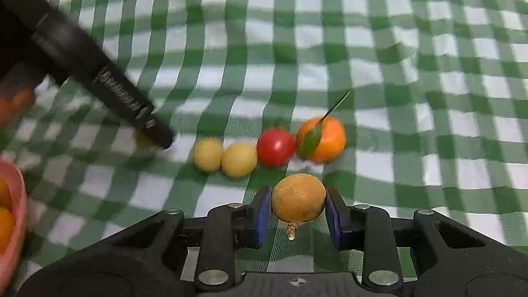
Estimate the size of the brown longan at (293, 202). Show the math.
True size ≈ 2.8 cm
Edges: (277, 218), (319, 180)
Size in pixels = √((319 − 277)² + (218 − 180)²) = 57 px
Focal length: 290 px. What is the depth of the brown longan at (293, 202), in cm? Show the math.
Distance = focal length × true size / size in pixels = 290 × 2.8 / 57 = 14.2 cm
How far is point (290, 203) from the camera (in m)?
0.132
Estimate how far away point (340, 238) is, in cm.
9.6
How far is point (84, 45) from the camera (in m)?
0.100
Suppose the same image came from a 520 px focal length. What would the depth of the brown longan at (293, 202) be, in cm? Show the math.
Distance = focal length × true size / size in pixels = 520 × 2.8 / 57 = 25.5 cm
